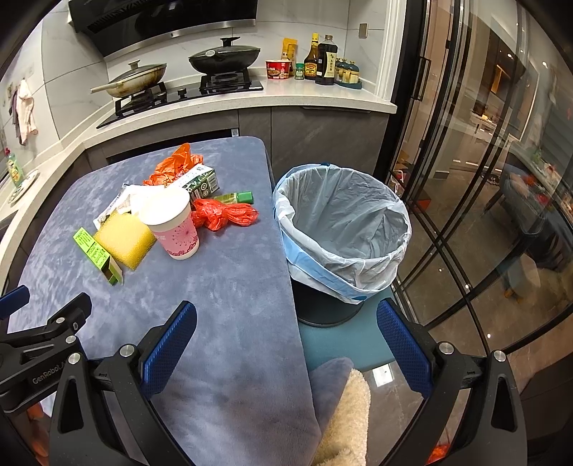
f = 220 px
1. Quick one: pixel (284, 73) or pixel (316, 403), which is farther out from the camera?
Pixel (284, 73).
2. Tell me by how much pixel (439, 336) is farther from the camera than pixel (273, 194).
49.5 centimeters.
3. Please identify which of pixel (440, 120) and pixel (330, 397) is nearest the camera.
Pixel (330, 397).
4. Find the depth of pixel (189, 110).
61.7 centimeters.
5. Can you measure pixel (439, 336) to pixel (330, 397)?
97.8 centimeters.
